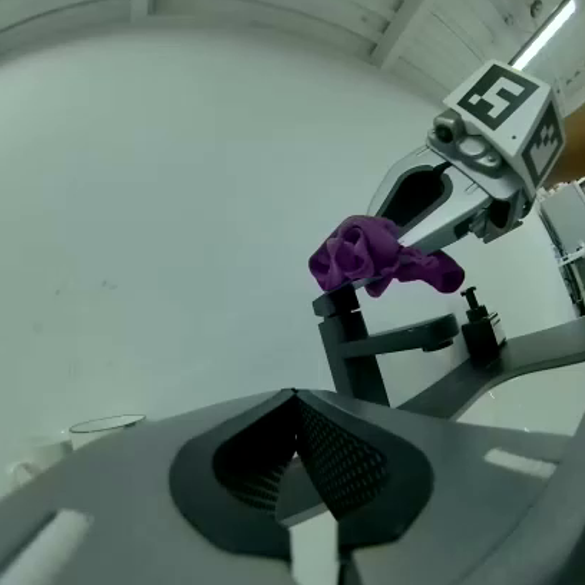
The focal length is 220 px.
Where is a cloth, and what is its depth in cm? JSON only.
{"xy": [363, 247], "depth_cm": 15.7}
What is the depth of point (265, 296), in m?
0.286
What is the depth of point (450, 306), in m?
0.408
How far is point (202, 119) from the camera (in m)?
0.376
